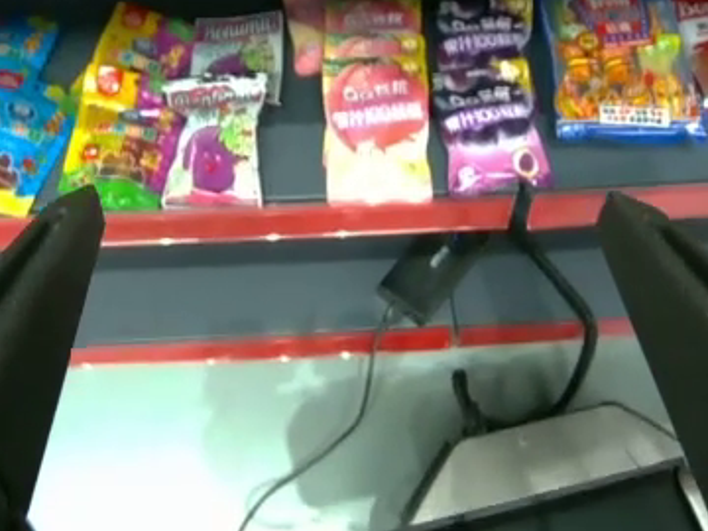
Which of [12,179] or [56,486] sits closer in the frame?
[12,179]

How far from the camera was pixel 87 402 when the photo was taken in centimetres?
107.1

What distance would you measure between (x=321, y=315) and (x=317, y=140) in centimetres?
40.0

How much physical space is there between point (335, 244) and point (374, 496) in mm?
420

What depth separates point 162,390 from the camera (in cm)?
108.4

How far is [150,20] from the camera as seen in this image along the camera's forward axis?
73.7 cm

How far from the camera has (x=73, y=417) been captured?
1.064 meters

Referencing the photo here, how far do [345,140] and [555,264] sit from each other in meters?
0.559

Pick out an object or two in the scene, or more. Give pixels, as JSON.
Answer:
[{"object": "black cable", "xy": [585, 317]}]

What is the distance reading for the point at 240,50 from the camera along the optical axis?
73.2 cm

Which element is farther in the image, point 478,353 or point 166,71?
point 478,353

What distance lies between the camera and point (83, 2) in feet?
2.463

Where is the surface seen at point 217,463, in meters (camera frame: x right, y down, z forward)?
(-0.229, 0.330, 1.069)

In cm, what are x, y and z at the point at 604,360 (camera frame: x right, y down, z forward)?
(43.1, 16.5, 115.4)

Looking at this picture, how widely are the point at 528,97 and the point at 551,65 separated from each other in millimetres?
45

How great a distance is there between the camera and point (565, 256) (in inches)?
43.89

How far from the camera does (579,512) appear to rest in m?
0.266
